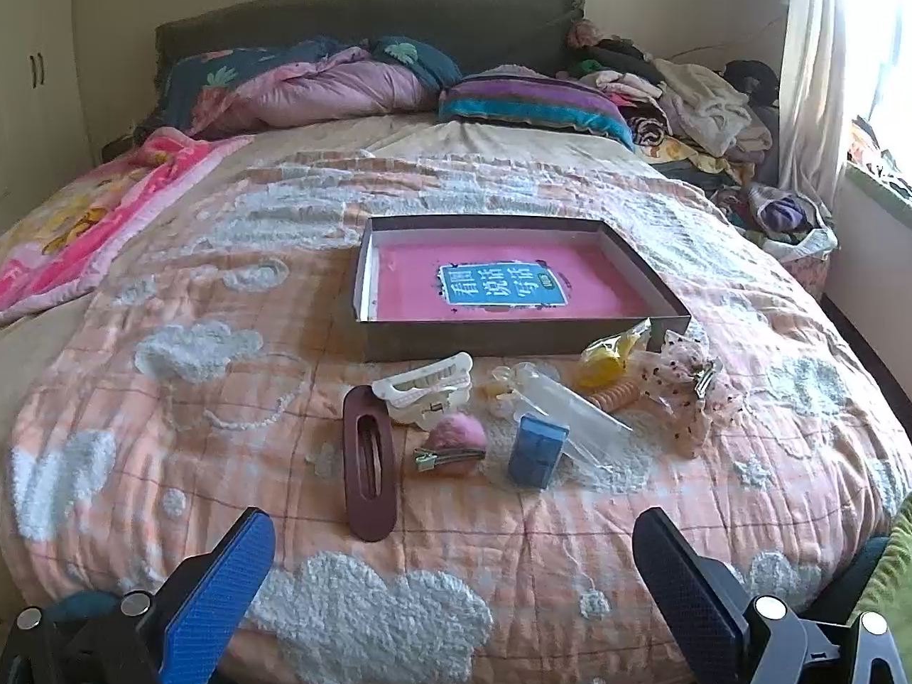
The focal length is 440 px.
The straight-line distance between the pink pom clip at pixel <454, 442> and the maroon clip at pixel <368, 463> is six centimetres.
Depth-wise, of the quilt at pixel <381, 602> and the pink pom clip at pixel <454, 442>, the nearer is the quilt.
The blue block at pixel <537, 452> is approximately three centimetres in width.
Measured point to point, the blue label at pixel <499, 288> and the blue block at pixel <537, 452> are twenty-two centimetres apart.
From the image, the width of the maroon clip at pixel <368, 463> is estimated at three centimetres.
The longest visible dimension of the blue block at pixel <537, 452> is five centimetres.
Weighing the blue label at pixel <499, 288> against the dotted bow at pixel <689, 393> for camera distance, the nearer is the dotted bow.
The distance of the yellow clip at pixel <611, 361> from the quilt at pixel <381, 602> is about twenty-four centimetres.
